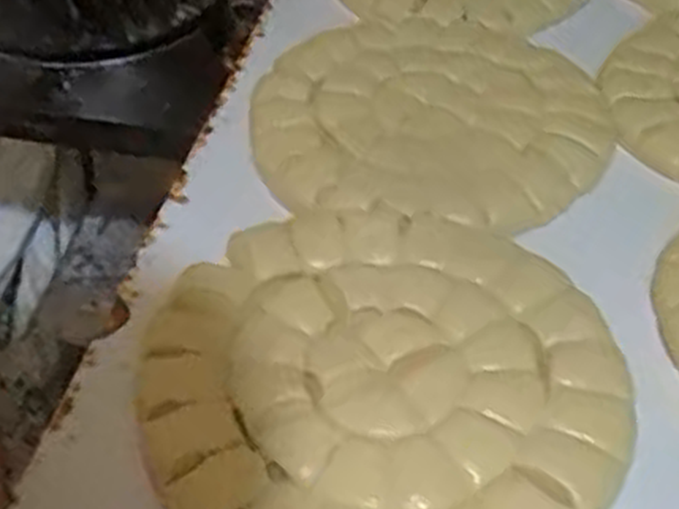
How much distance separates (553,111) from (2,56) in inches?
24.22

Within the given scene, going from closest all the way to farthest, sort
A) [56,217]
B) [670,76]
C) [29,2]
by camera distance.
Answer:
[670,76]
[29,2]
[56,217]

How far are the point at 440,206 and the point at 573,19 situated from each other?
34.8 centimetres

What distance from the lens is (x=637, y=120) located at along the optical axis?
838 mm

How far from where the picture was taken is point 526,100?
0.837 m

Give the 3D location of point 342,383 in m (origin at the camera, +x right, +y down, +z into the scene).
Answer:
(0.002, 0.087, 0.626)

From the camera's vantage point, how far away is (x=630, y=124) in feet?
2.747

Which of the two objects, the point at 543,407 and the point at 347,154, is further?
the point at 347,154

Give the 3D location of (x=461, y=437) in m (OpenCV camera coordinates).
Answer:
(0.079, 0.118, 0.597)

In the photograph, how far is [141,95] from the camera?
1.023 m

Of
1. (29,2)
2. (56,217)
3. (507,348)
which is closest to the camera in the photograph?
(507,348)

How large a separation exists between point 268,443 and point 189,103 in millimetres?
522

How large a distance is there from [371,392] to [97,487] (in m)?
0.187

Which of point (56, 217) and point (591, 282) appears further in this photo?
point (56, 217)

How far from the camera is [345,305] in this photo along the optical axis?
678 millimetres

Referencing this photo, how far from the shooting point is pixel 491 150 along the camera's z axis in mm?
791

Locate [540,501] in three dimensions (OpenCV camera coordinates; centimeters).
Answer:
(12.3, 15.2, 56.4)

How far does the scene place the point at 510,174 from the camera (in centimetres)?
77.6

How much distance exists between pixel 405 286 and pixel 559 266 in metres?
0.130

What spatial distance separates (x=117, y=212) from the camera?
4.810 feet

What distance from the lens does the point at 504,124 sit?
81.4 cm

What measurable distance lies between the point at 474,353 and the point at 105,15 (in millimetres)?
598

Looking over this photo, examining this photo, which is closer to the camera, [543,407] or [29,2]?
[543,407]
